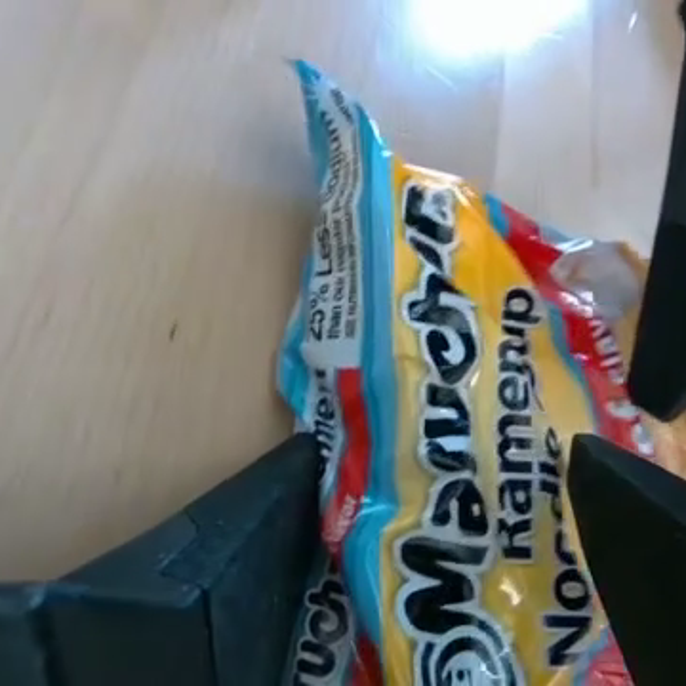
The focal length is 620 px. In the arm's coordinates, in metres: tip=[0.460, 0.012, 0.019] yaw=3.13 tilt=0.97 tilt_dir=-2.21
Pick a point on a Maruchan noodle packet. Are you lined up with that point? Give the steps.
Maruchan noodle packet: pixel (452, 364)
Where the gripper would land if it went straight down: (441, 456)
Gap right in the image ≈ -0.006 m
Gap up in the image ≈ 0.013 m
Image right, in the arm's axes = (cos(yaw), sin(yaw)) = (cos(3.13), sin(3.13)) = (-1.000, 0.012)
Image up, in the arm's axes = (-sin(yaw), cos(yaw)) = (-0.012, -1.000)
Move = gap right × image right + gap up × image up = -0.006 × (-1.000, 0.012) + 0.013 × (-0.012, -1.000) = (0.006, -0.013) m
New position = tip + move = (0.460, 0.012) + (0.006, -0.013) = (0.466, -0.001) m
Length of the move = √(0.006² + (-0.013)²) = 0.014 m
Lined up (within 0.02 m)? 0.014 < 0.02, so yes
